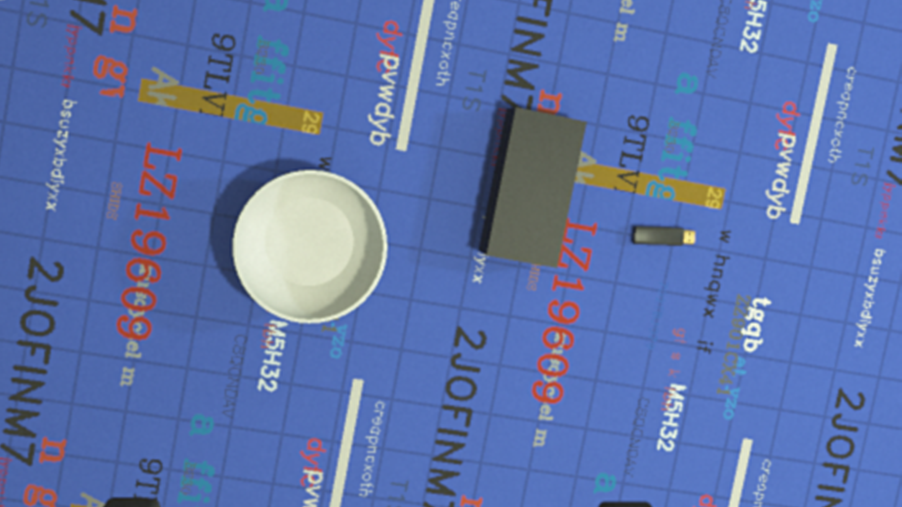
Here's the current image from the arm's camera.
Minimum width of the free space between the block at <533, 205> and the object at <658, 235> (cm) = 5
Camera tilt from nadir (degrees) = 13
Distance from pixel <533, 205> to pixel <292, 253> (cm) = 14
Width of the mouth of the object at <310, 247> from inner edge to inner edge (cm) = 8
